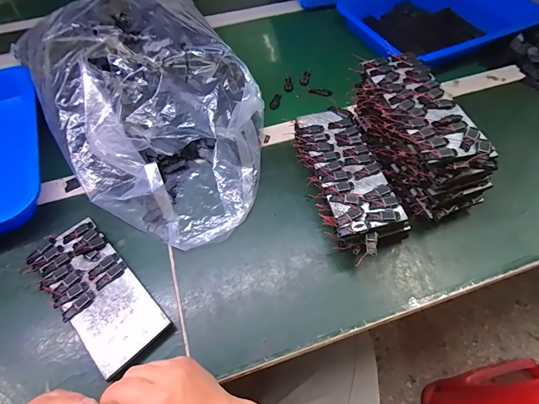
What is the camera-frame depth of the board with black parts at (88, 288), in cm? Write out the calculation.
Edge pixels: (51, 235), (139, 353)
True size across the view ≈ 17.2 cm
Size in pixels = √((139 - 51)² + (353 - 235)²) = 147 px
Focal length ≈ 330 px
Distance from the camera = focal length · true size / size in pixels = 330 · 17.2 / 147 = 38.6 cm
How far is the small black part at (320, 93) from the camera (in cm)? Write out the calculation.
Edge pixels: (308, 92), (332, 93)
True size across the view ≈ 4.3 cm
Size in pixels = √((332 - 308)² + (93 - 92)²) = 24 px
Distance from the camera = focal length · true size / size in pixels = 330 · 4.3 / 24 = 59.1 cm
